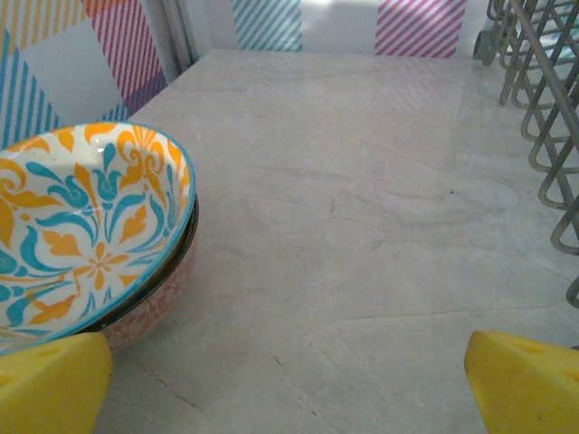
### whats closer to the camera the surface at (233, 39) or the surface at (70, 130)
the surface at (70, 130)

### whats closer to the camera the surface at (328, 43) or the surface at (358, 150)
the surface at (358, 150)

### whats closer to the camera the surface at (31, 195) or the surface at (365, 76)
the surface at (31, 195)

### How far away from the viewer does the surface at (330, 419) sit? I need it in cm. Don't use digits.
fifteen centimetres

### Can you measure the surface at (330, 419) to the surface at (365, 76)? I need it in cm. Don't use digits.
thirty-three centimetres

